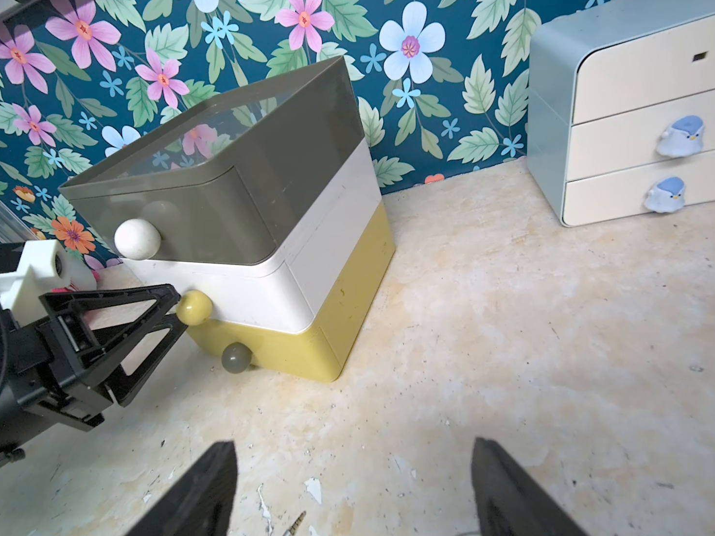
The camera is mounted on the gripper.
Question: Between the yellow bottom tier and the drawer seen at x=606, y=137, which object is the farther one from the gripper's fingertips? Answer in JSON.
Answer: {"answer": "drawer"}

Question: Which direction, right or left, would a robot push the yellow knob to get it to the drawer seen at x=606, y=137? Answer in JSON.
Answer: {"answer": "right"}

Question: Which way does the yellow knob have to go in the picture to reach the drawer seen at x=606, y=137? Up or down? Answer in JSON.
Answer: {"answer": "up"}

